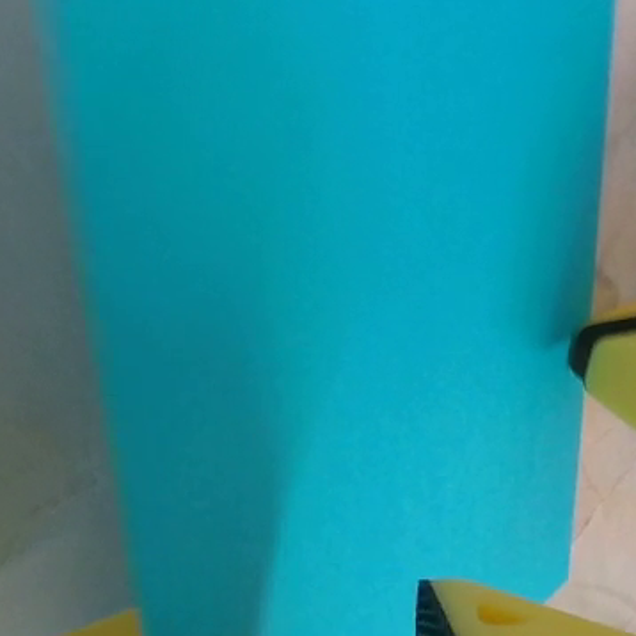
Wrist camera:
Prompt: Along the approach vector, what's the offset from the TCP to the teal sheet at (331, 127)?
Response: approx. 6.0 centimeters

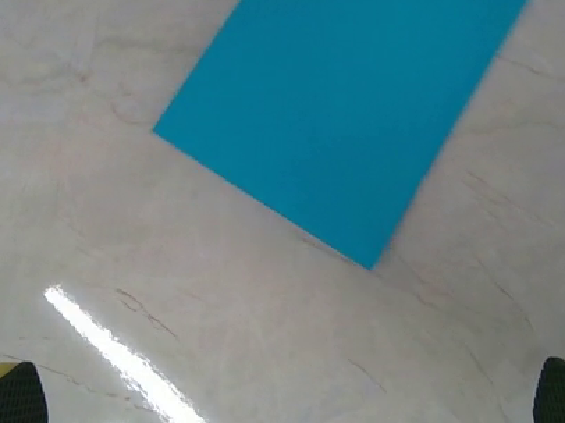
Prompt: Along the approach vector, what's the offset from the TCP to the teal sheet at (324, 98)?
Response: approx. 13.1 centimeters

